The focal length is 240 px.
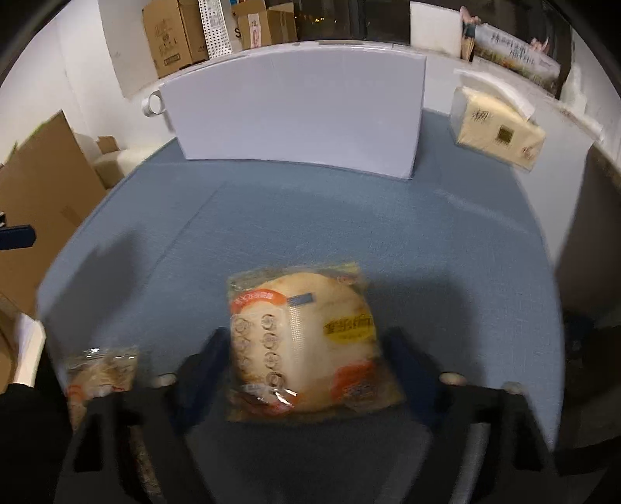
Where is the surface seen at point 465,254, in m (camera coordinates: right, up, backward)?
(0.118, 0.010, -0.148)

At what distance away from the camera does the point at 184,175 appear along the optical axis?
0.810 feet

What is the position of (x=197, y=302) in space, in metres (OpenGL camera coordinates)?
(-0.072, -0.023, -0.146)

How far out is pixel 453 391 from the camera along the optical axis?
0.06 meters

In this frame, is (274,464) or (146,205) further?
(146,205)

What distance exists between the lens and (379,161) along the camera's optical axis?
0.642 feet

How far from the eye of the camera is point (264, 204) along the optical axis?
0.637 ft

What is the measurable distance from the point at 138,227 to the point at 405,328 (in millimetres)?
254

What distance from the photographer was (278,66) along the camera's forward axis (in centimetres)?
14.5

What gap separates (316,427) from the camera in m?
0.10

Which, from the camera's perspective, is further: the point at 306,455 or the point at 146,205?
the point at 146,205

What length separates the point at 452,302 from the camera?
0.13m

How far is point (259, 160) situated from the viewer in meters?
0.24

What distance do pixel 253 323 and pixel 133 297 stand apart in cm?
11.8

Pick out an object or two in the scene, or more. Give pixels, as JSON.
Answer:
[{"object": "tissue pack", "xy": [498, 129]}]

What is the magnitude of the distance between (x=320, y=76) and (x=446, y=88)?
325 mm

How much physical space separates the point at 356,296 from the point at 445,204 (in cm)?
13.5

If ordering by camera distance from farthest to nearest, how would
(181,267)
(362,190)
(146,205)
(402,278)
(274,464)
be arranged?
(146,205) > (362,190) > (181,267) > (402,278) > (274,464)
